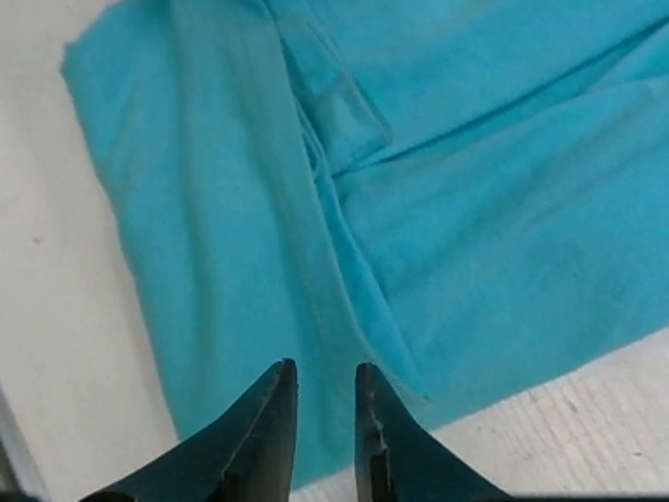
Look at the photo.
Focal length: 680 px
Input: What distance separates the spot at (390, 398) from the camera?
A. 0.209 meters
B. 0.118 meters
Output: B. 0.118 meters
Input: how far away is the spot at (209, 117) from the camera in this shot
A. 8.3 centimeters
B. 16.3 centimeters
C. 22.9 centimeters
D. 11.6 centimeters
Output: C. 22.9 centimeters
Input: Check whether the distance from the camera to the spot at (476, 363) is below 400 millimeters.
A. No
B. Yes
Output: B. Yes
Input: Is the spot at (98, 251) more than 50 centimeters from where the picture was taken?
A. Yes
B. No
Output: B. No
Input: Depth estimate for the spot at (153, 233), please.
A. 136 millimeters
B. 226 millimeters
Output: B. 226 millimeters
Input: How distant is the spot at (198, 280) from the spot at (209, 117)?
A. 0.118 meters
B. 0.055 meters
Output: B. 0.055 meters
